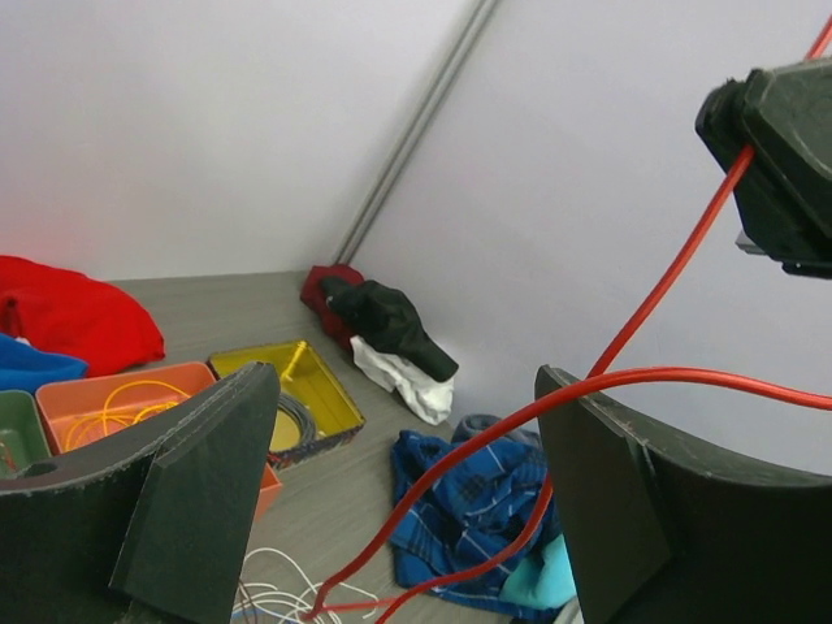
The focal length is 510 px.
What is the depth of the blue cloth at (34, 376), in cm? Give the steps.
True span ≈ 4.3 cm
Endpoints: (29, 392), (43, 352)
Span in the image = sqrt((43 - 29)^2 + (392 - 352)^2) = 42 px
Depth = focal length * true span / span in the image = 510 * 4.3 / 42 = 52.2 cm
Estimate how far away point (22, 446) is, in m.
0.503
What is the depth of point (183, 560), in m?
0.088
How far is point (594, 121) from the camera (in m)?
0.762
